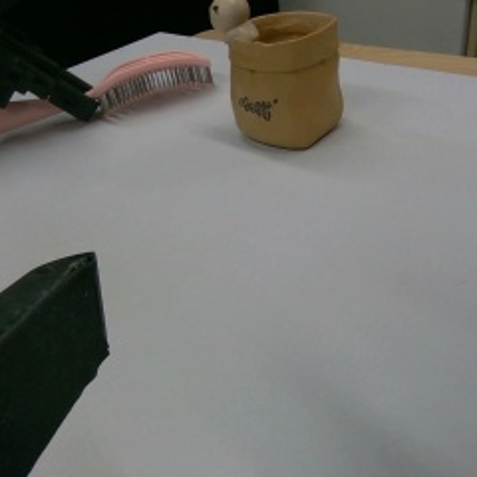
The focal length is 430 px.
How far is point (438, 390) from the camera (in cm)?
16.2
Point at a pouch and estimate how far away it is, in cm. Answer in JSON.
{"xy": [287, 82], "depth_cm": 28.3}
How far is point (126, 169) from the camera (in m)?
0.338
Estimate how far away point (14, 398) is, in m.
0.064
